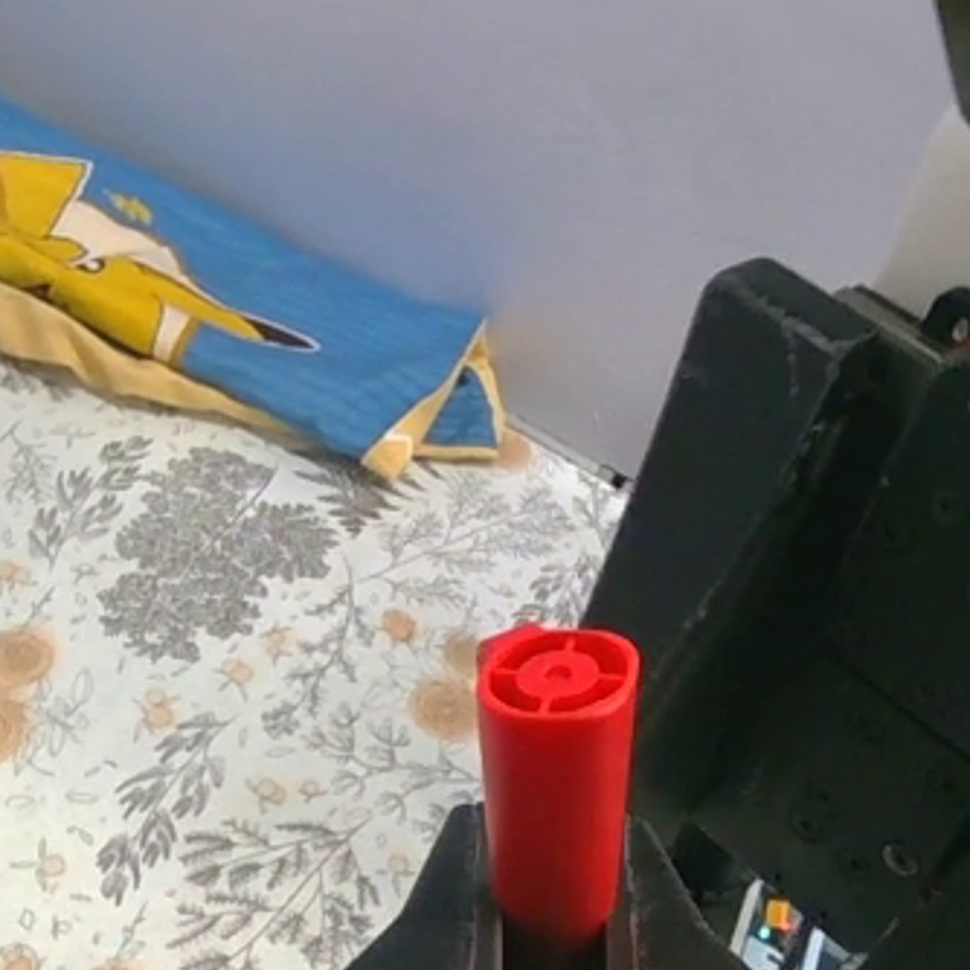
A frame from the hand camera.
### To pick up the red cap seen at (556, 678), how wide is it across in inches?
0.4

### Looking at this picture, how long is the red cap seen at (556, 678) in inches?
1.0

### How far back from the lens is the red cap seen at (556, 678) in inches?
3.9

